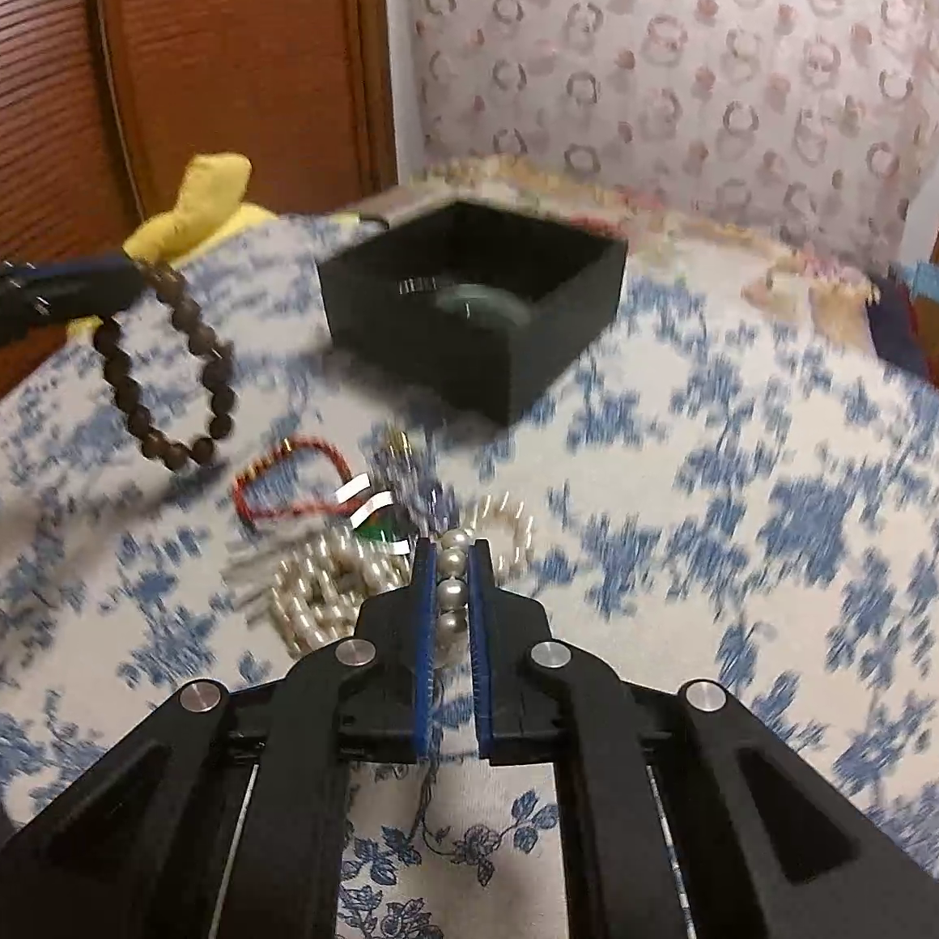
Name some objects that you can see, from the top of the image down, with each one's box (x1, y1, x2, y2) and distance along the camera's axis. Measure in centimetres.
- yellow plush toy: [123, 153, 274, 266]; 60.9 cm
- black box: [319, 202, 627, 425]; 23.4 cm
- silver jewelry: [371, 426, 460, 536]; 20.4 cm

